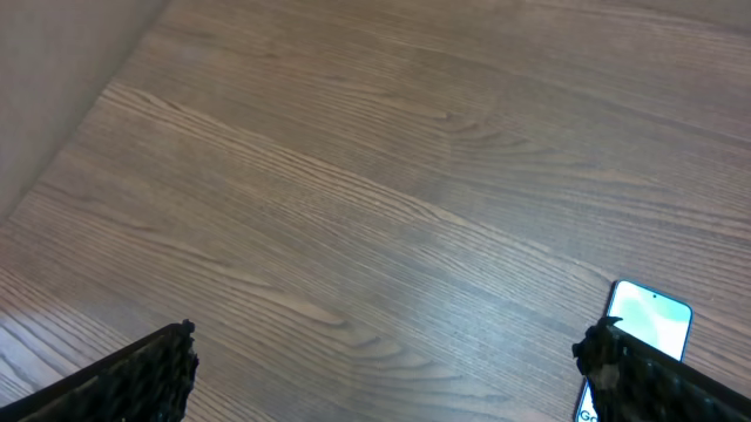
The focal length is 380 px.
Distance the end effector must still advance to come level with the phone, in cm?
=> It's 23.3 cm.
Does the phone lie on the left-hand or right-hand side of the gripper?
=> Going by the photo, right.
